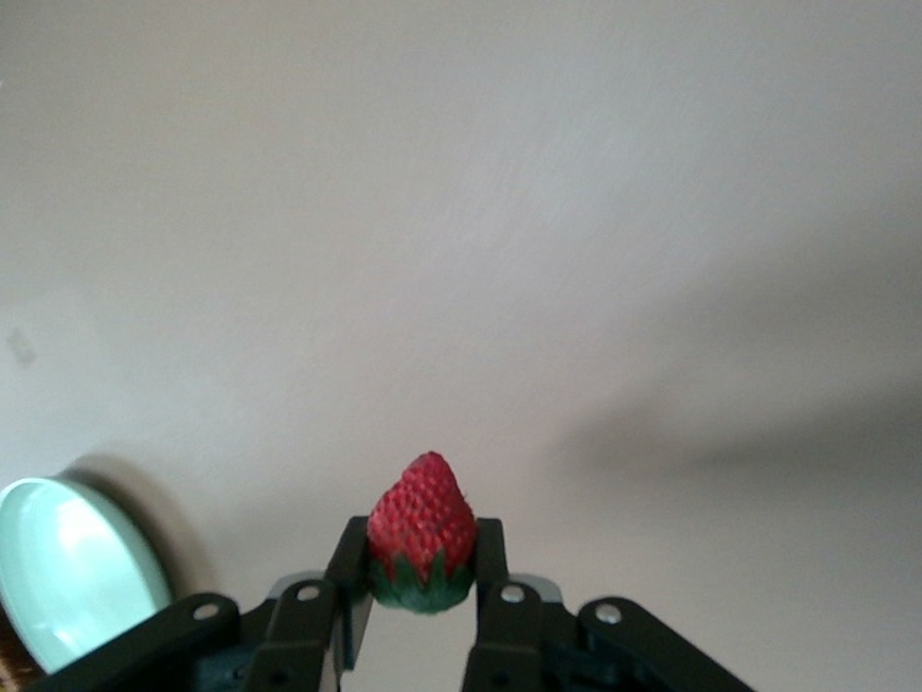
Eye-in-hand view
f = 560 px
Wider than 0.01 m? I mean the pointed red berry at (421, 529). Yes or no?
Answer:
yes
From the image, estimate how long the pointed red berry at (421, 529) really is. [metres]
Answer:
~0.043 m
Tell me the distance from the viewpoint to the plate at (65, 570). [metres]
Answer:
~0.449 m
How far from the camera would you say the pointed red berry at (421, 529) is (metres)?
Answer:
~0.145 m
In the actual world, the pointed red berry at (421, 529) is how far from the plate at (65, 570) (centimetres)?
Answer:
~45.7 cm
